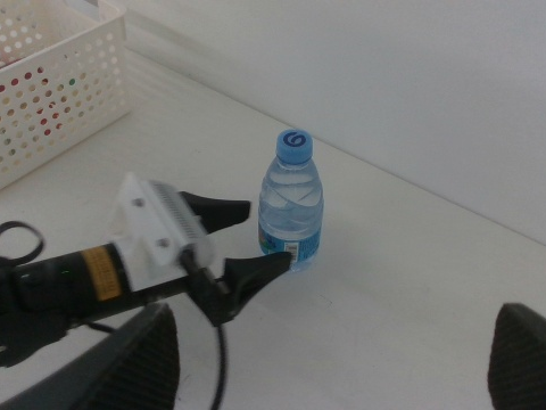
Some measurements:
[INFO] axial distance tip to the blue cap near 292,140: 33 centimetres
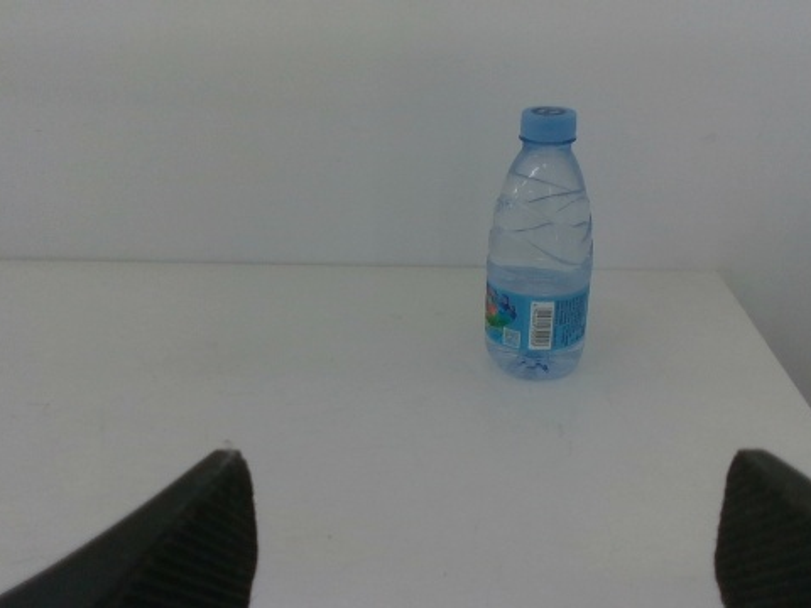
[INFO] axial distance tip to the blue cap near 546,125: 33 centimetres
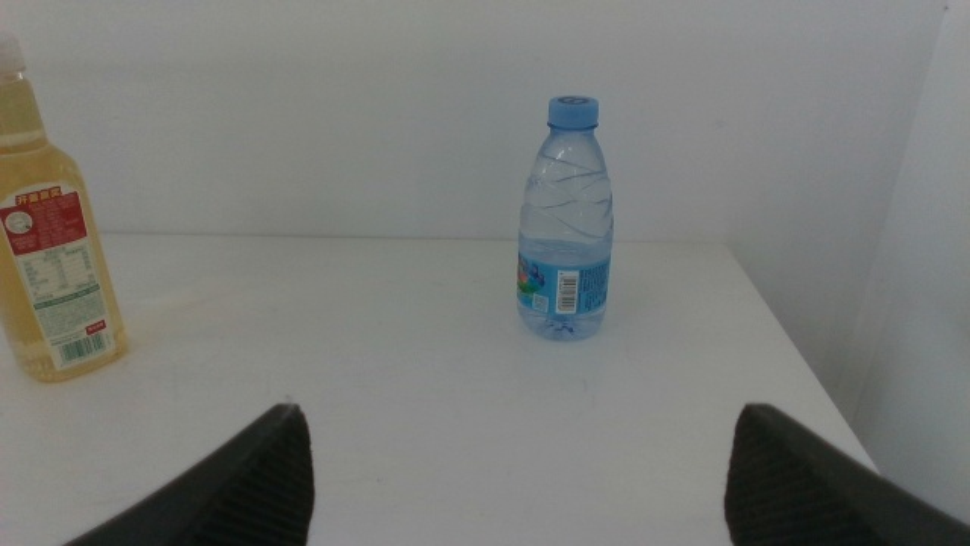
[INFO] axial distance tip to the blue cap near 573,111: 33 centimetres
